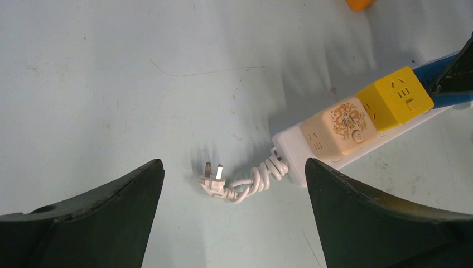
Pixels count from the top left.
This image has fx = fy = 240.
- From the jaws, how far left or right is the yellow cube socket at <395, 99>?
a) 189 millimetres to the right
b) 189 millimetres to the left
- a
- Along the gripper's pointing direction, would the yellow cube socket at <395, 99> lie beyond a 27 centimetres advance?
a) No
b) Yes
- a
